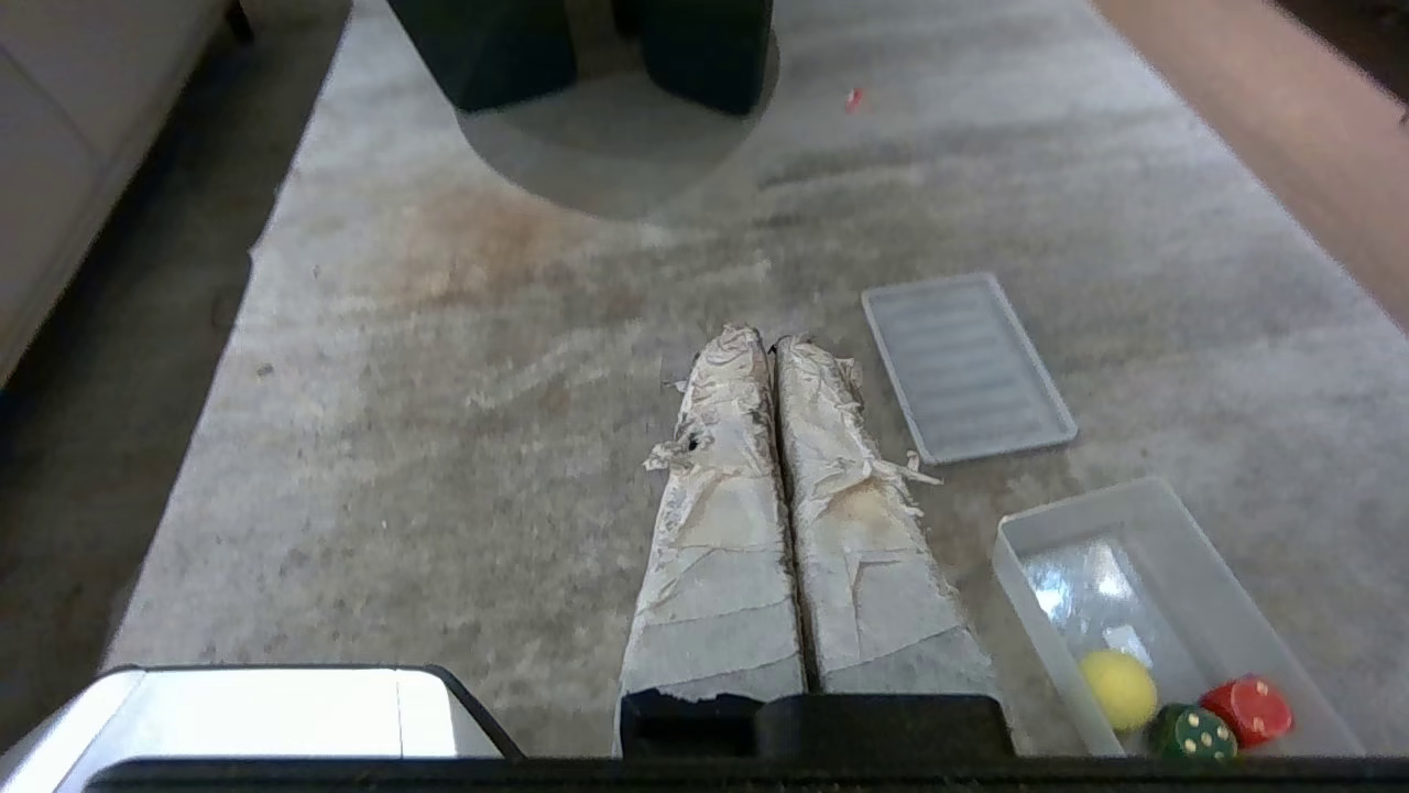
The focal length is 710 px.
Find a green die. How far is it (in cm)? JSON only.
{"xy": [1194, 735], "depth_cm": 58.3}
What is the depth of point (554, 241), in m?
1.085
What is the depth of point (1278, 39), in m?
1.260
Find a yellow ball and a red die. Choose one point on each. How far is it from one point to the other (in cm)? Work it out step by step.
Yellow ball: pixel (1116, 688), depth: about 60.4 cm
Red die: pixel (1245, 710), depth: about 59.0 cm
Offset in the image plane: about 10.2 cm
Depth offset = 60.4 - 59.0 = 1.4 cm
Straight-line distance = sqrt(offset in the image plane^2 + depth offset^2) = sqrt(10.2^2 + 1.4^2) = 10.3 cm
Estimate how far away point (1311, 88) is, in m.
1.169
